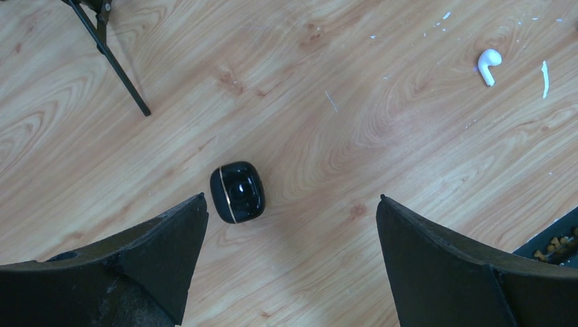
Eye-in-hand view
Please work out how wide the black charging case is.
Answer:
0.045 metres
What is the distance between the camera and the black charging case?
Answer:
0.255 metres
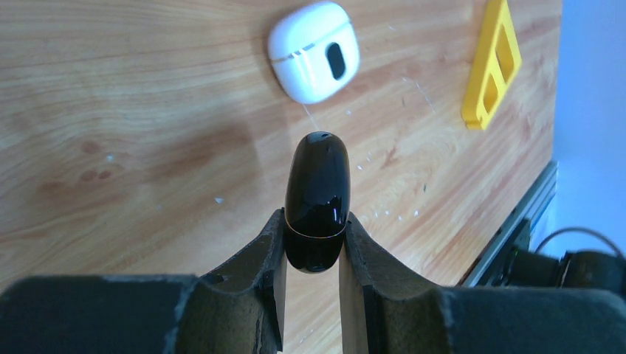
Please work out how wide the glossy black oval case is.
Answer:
0.023 metres
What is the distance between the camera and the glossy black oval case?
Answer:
0.110 metres
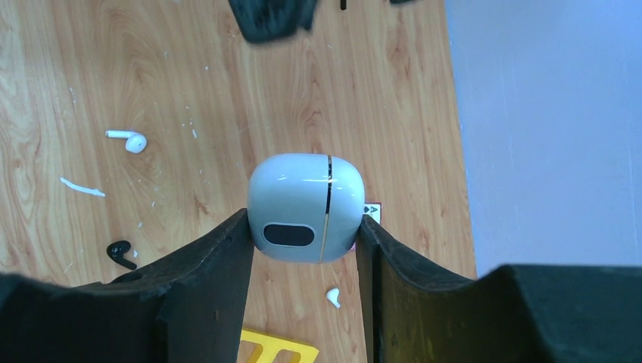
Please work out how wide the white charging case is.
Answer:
0.043 metres
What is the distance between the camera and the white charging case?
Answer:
0.112 metres
